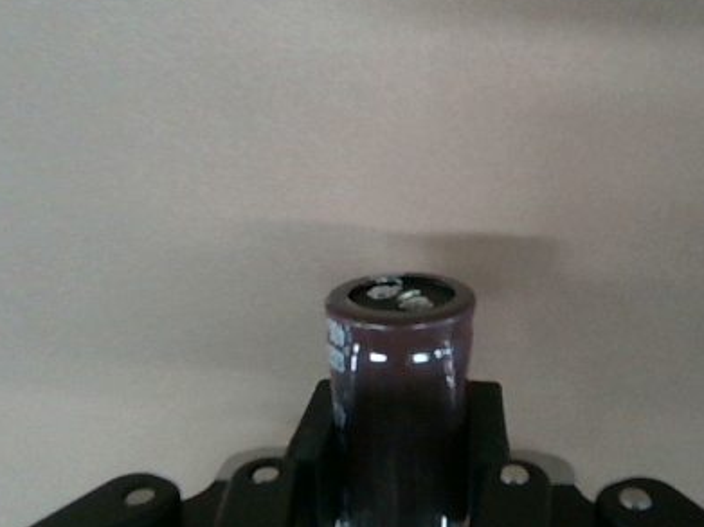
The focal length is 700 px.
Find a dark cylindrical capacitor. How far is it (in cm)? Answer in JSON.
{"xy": [397, 380], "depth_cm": 12.5}
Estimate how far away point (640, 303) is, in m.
0.171
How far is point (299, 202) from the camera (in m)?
0.173
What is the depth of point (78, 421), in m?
0.209
